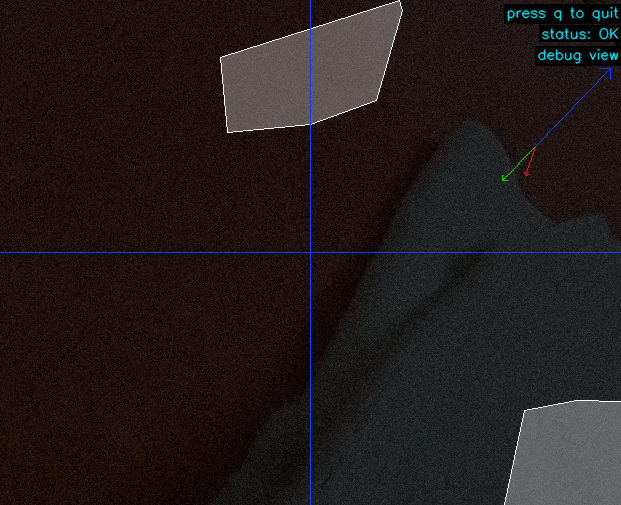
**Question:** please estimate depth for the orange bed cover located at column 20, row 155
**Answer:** 5.1 in

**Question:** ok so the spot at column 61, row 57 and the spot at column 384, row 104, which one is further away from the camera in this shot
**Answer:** The spot at column 384, row 104

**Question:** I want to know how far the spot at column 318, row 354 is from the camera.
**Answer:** 6.1 in

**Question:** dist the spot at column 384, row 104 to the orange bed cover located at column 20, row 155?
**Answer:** 5.9 in

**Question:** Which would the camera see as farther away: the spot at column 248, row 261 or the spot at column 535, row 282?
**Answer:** The spot at column 535, row 282

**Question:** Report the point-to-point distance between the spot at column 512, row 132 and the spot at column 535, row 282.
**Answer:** 5.5 in

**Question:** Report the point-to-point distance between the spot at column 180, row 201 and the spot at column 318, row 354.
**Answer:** 2.1 in

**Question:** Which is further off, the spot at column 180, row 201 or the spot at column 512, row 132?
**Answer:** The spot at column 512, row 132

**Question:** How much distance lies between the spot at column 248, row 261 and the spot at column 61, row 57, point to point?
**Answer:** 3.1 in

